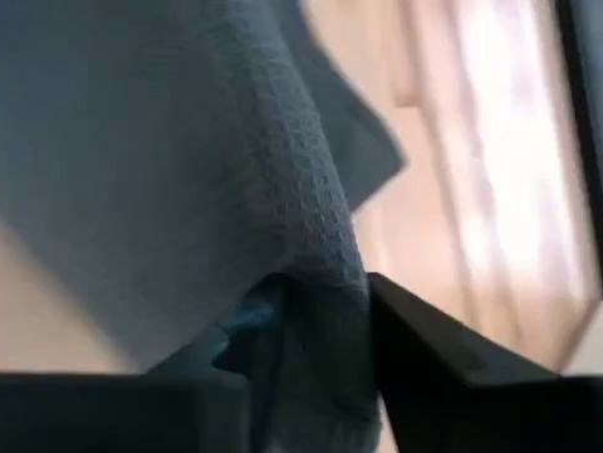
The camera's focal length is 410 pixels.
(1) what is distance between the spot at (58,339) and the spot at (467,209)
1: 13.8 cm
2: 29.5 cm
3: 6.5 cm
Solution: 2: 29.5 cm
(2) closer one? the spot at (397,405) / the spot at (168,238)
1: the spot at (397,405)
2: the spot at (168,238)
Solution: 1: the spot at (397,405)
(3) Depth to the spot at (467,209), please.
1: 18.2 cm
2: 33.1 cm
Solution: 2: 33.1 cm
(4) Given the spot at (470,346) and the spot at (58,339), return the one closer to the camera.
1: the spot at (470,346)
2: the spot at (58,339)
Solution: 1: the spot at (470,346)
